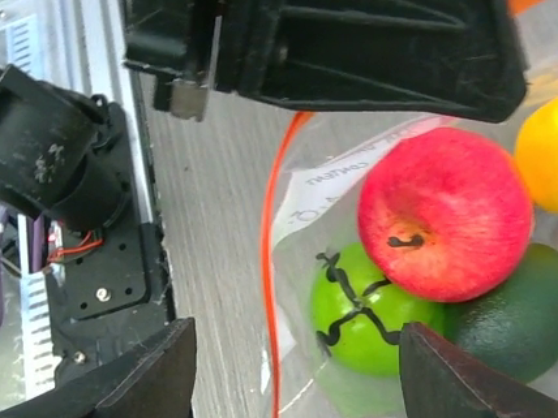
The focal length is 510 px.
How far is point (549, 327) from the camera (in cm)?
25.5
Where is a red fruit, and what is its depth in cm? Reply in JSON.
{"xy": [445, 211], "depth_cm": 21.4}
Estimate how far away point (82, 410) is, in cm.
8.1
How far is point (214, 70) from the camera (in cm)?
11.0
